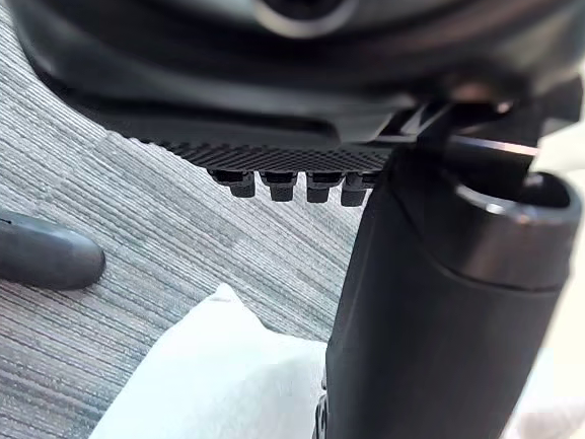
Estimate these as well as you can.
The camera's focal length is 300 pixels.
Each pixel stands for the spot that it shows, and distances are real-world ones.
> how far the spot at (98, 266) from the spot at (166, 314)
10 cm
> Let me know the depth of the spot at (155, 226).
42 cm
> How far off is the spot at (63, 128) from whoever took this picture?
40 cm
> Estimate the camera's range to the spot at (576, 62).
4 cm
